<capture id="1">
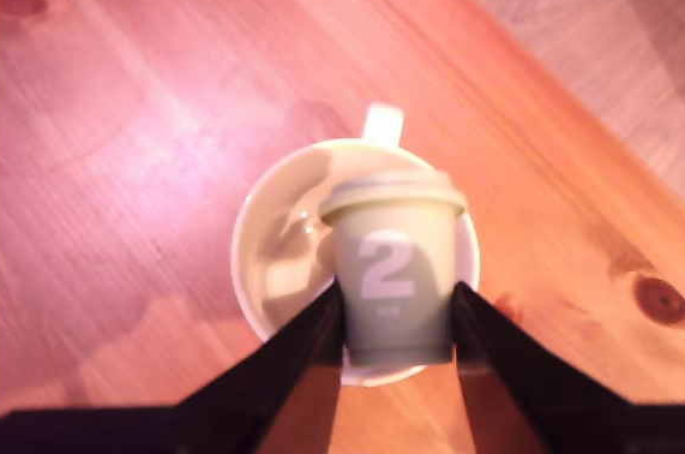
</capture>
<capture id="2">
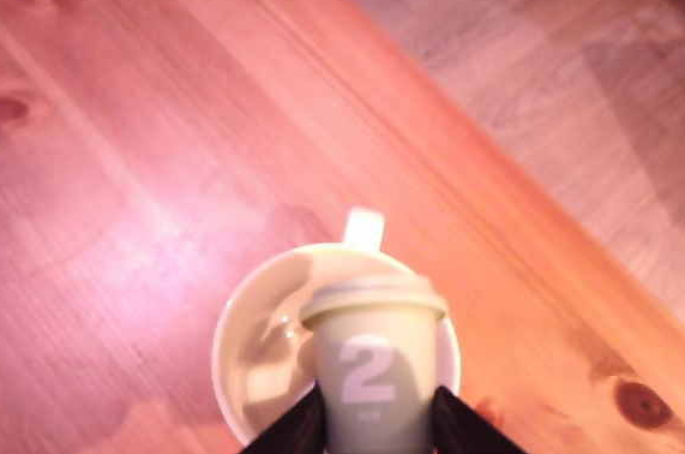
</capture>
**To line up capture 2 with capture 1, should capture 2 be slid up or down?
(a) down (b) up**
b

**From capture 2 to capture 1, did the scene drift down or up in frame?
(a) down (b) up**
b

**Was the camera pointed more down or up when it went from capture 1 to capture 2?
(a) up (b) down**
a

